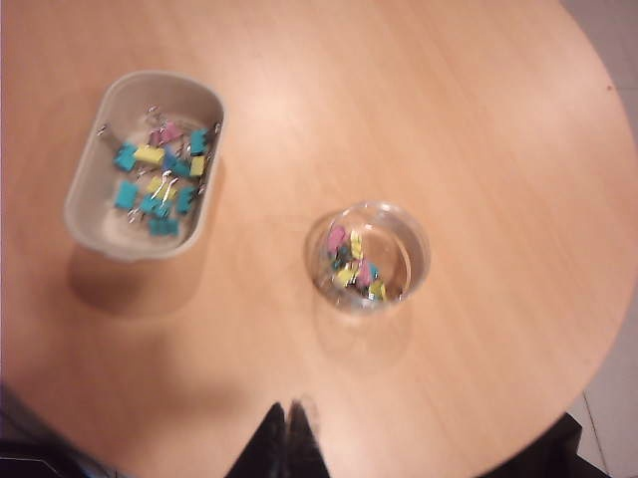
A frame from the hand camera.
The jar at [367, 256] — depth (centimetres)? Digits only.
47.0
The paper box at [84, 214] vs the spot at [52, 105]: is the first one farther from the camera? Answer yes or no.
no
Looking at this photo, what's the depth of the spot at [315, 395] (centimetres)? Digits only.
41.9
Quick check: how far is the jar at [367, 256] from the paper box at [84, 214] (centimetres)? Digits only.
26.8
How far is it from the spot at [213, 257] over to the spot at [173, 252] (centimetres)? Digits only.
6.0
Can you tell how far the spot at [173, 252] is from the camera (centimetres)? Digits only.
38.8
